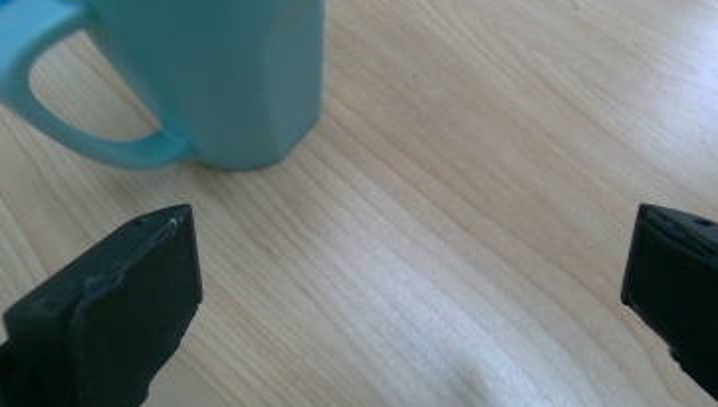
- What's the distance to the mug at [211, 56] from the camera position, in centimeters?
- It's about 13.5 cm away.
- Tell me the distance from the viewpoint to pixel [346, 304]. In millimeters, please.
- It's about 167 mm away.
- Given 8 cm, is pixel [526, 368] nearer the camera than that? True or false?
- False.
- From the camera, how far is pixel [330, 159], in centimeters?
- About 19.8 cm from the camera.
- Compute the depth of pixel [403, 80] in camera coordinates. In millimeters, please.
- 222 mm, roughly.
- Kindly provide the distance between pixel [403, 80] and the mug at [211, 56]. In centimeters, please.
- They're about 11.2 cm apart.
